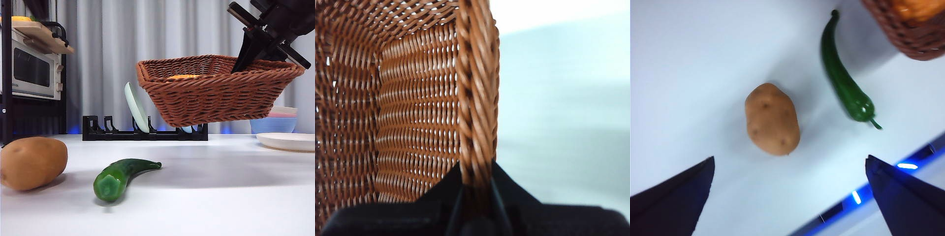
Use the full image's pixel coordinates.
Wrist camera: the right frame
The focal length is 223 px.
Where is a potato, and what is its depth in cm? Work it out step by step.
Location: (772, 119)
Edges: (763, 83), (778, 155)
Apparent size = √((778 - 763)² + (155 - 83)²) = 74 px
Physical size ≈ 9.1 cm
Depth = focal length · physical size / apparent size = 223 · 9.1 / 74 = 27.4 cm
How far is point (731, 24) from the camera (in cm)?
33.7
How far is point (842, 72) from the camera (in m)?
0.28
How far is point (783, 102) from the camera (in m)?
0.26
